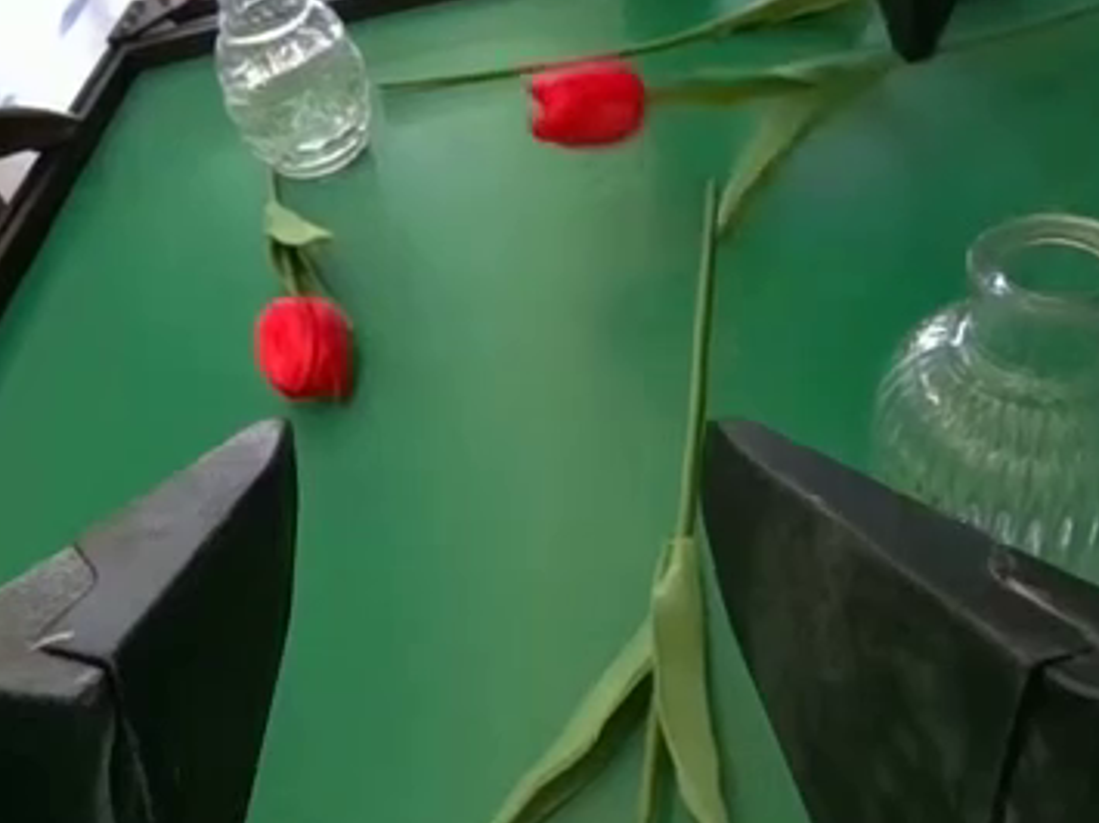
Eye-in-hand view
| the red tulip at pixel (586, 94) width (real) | 4.8 centimeters. |
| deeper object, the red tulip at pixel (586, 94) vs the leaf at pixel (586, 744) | The red tulip. |
